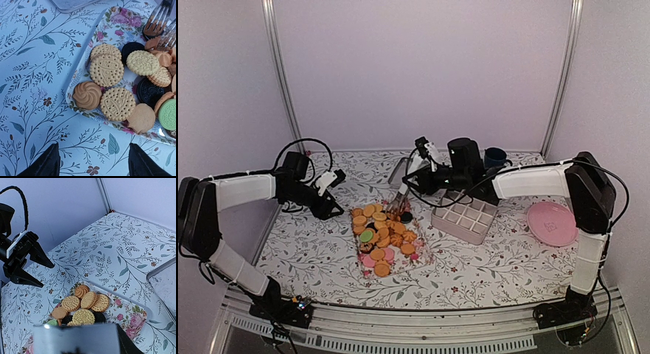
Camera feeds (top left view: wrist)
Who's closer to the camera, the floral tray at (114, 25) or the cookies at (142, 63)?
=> the cookies
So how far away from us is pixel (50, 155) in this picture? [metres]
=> around 0.076 m
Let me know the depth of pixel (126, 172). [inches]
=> around 6.3 in
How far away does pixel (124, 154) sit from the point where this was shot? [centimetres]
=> around 16.8 cm
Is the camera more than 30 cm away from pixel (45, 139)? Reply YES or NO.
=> NO
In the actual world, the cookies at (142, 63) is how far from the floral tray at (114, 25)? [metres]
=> around 0.100 m
